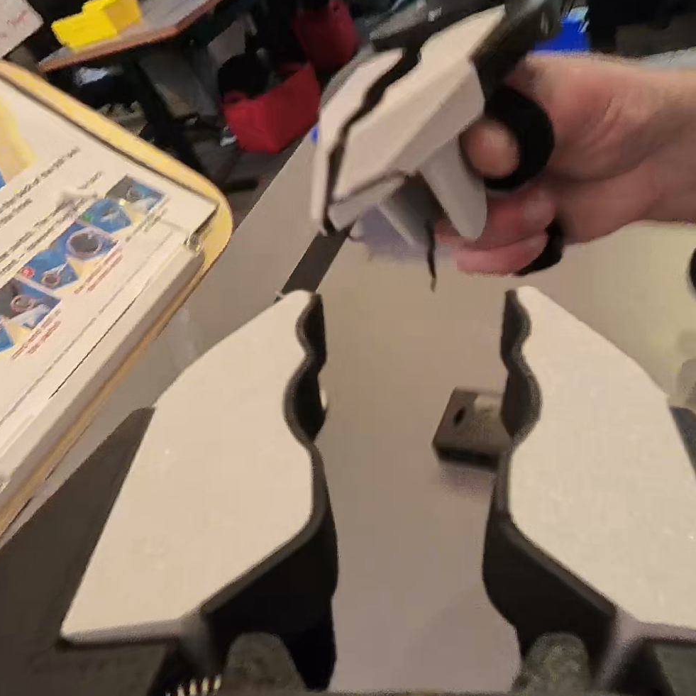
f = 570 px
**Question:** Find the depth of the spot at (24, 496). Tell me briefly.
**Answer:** Roughly 32.8 cm.

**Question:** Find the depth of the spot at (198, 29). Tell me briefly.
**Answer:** Roughly 234.5 cm.

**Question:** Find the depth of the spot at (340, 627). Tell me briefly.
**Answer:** Roughly 36.8 cm.

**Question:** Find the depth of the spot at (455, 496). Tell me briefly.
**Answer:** Roughly 39.9 cm.

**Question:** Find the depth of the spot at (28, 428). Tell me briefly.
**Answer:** Roughly 32.1 cm.

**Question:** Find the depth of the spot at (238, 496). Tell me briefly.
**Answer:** Roughly 7.8 cm.

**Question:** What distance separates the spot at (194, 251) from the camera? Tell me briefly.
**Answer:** The depth is 41.7 cm.

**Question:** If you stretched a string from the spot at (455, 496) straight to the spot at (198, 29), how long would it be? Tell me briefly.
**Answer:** 246.9 cm

